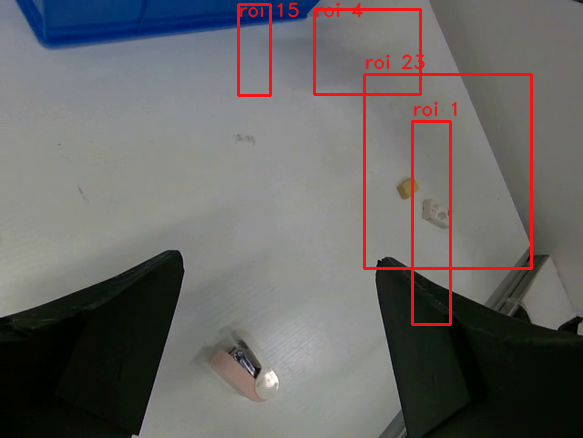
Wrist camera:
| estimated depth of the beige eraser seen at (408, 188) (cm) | 53 |
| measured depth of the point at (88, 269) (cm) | 29 |
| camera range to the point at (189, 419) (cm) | 31 |
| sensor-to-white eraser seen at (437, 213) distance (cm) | 55 |
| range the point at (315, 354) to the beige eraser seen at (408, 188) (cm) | 28 |
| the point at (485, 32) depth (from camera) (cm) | 71 |
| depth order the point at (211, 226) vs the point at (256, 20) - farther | point at (256, 20) |
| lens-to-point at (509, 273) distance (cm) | 68 |
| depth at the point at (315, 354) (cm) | 40 |
